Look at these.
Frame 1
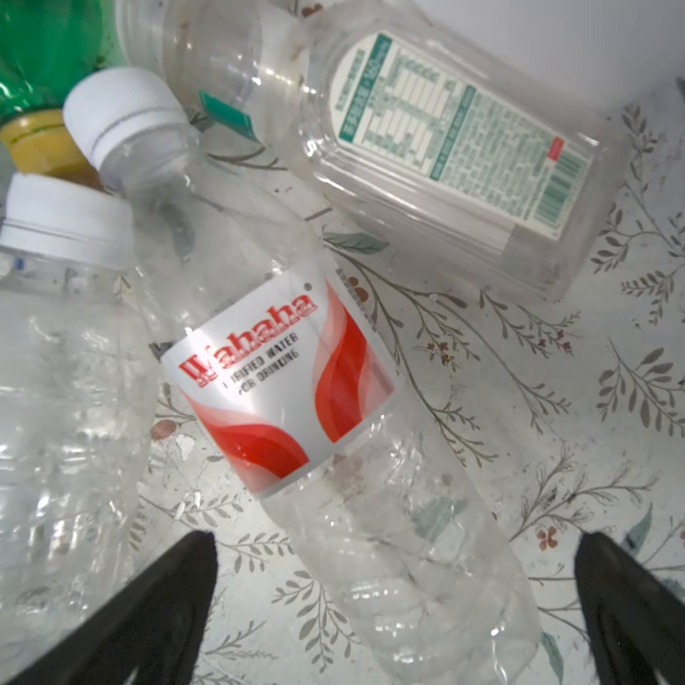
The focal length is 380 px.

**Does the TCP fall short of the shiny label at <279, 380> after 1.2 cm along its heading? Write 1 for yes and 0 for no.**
1

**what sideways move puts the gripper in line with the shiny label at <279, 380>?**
Left 3.2 cm.

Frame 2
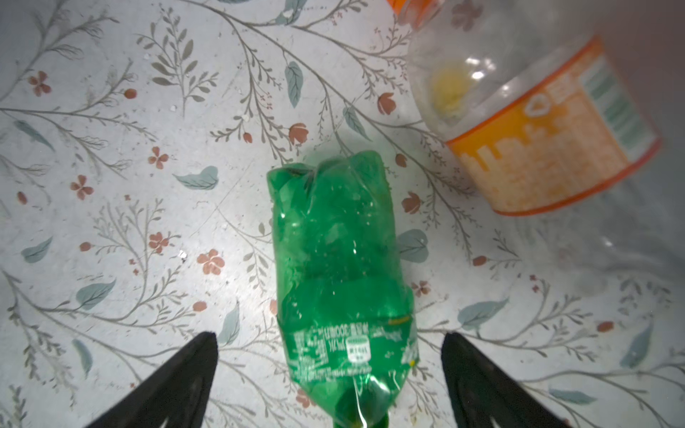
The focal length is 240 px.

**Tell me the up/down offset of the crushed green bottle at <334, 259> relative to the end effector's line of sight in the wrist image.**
Up 2.3 cm.

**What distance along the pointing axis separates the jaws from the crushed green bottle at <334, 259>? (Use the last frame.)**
2.1 cm.

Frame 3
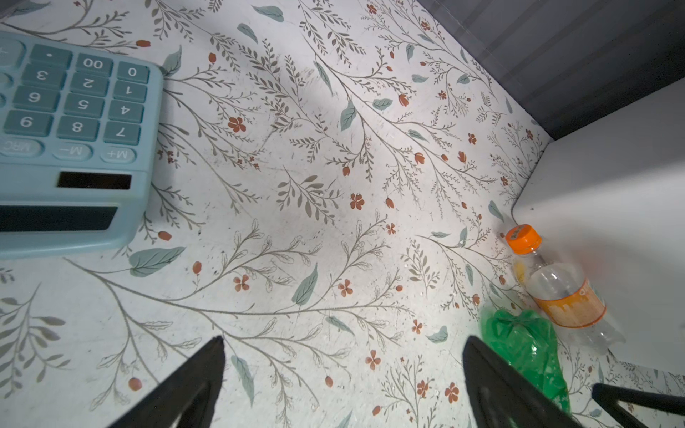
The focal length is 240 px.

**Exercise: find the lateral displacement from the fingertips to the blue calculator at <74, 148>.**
Left 16.0 cm.

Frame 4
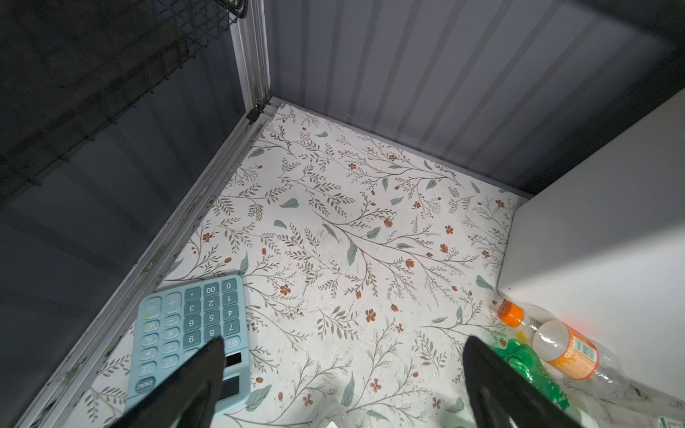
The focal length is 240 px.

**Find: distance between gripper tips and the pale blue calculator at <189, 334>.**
26.9 cm.

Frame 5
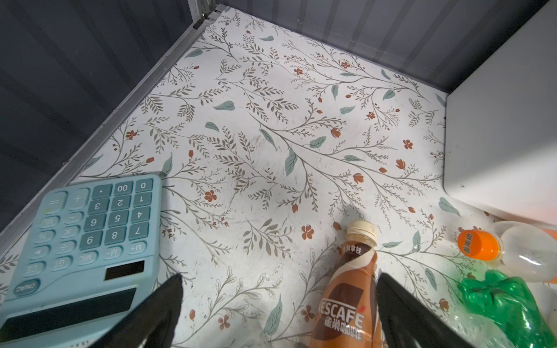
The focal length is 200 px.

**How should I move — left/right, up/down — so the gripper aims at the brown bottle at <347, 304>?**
Right 6.3 cm / down 8.8 cm.

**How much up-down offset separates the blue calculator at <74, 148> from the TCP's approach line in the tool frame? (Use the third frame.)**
Up 5.6 cm.

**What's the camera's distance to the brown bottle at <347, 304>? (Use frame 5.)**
17.5 cm.

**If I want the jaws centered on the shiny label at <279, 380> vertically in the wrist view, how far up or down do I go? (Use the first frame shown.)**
Up 2.9 cm.

